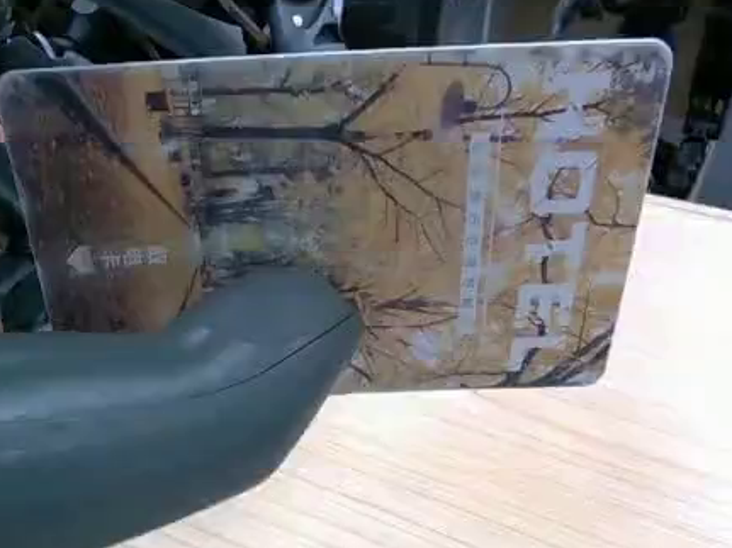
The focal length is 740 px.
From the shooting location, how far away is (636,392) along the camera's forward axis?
1.014 feet

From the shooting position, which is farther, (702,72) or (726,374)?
(702,72)

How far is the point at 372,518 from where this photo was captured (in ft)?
0.74

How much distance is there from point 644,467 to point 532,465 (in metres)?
0.04

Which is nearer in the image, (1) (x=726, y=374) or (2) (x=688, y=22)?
(1) (x=726, y=374)

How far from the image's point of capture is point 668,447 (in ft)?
0.92

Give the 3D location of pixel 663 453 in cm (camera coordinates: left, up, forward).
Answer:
(-10.6, -6.5, 27.6)

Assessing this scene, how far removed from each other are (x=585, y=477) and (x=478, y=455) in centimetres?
3.6

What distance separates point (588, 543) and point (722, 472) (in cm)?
7.1

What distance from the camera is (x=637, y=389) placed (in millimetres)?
311

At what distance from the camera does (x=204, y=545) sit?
204mm

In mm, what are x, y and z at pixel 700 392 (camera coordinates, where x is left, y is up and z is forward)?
(-135, -49, 316)

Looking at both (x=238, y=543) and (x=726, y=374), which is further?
(x=726, y=374)

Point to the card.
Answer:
(362,202)

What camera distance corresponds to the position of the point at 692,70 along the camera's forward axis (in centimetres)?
201.4

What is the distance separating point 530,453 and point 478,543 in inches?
1.99

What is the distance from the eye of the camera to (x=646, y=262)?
0.42 m

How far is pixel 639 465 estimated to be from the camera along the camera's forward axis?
0.27 m
